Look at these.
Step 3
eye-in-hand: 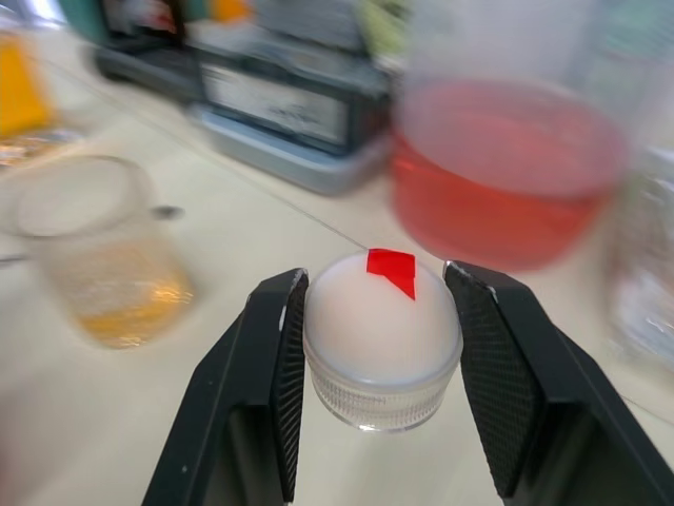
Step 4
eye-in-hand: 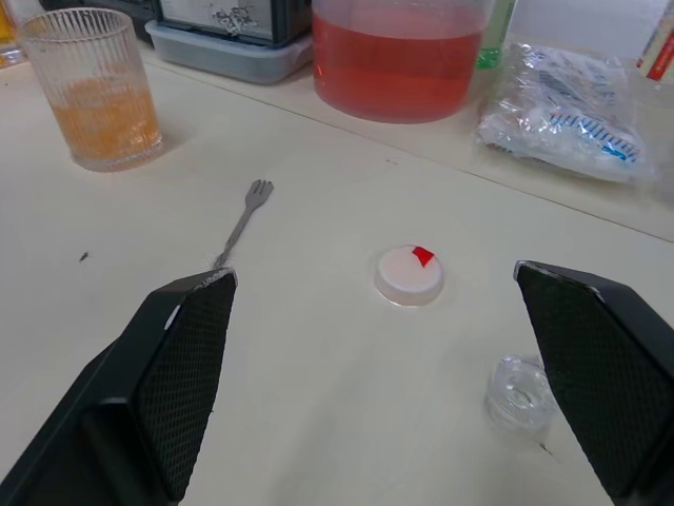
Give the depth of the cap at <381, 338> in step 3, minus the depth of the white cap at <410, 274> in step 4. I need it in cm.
-14.8
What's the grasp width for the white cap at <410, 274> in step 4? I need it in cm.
3.9
